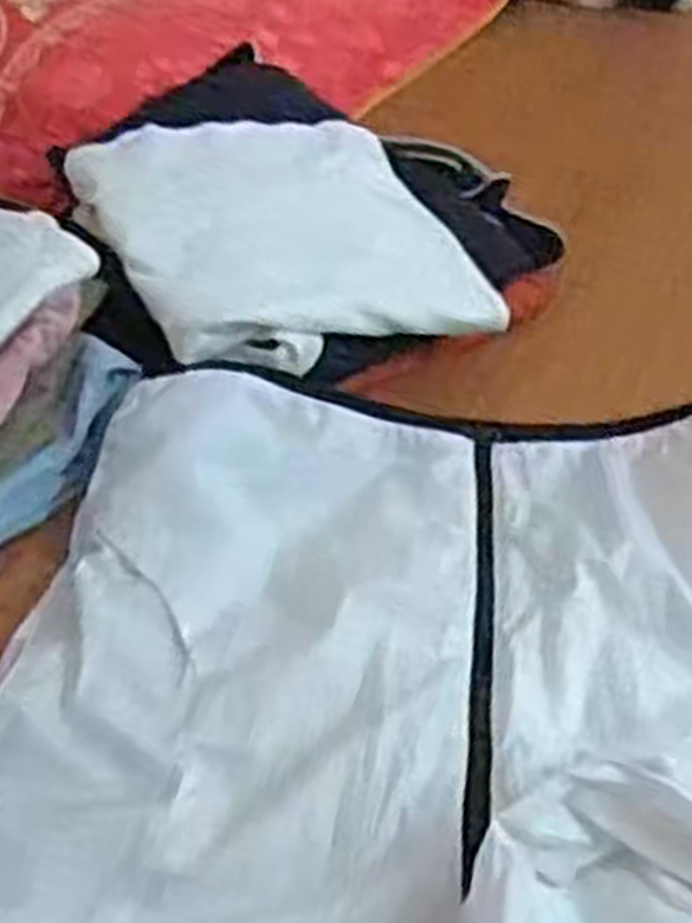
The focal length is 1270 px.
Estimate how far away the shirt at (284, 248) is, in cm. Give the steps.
Endpoints: (65, 157), (506, 326)
Real size ≈ 27.7 cm
Apparent size = √((506 − 65)² + (326 − 157)²) = 472 px
Distance from the camera = focal length × real size ÷ apparent size = 1270 × 27.7 ÷ 472 = 74.5 cm
